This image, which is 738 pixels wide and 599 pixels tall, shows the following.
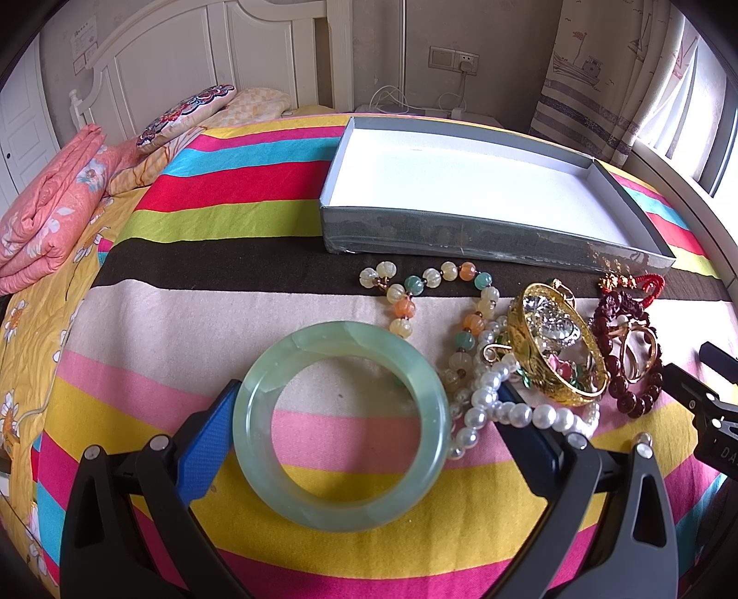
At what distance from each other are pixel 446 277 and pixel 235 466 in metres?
0.138

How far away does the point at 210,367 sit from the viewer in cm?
12.1

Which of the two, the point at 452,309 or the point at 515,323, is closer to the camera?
the point at 515,323

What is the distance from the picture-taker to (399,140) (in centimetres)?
24.8

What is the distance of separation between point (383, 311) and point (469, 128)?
22.9cm

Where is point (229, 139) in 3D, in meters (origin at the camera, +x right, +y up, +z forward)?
(-0.187, 0.221, 0.303)

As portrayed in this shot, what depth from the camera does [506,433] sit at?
0.085m

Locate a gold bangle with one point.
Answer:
(554,350)

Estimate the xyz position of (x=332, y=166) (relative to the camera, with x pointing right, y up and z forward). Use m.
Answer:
(-0.022, 0.087, 0.165)

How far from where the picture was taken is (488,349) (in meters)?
0.111

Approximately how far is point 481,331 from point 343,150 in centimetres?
16.6

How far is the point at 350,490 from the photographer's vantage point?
91 mm

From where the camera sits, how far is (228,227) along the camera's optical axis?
7.23 inches

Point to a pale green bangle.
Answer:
(342, 419)

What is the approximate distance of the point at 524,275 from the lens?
0.154m

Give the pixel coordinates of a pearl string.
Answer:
[512,410]

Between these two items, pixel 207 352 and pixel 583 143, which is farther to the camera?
pixel 583 143

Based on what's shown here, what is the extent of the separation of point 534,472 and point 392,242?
5.03 inches

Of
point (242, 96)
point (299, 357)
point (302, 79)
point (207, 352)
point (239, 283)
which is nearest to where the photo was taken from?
point (299, 357)

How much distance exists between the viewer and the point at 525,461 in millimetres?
70
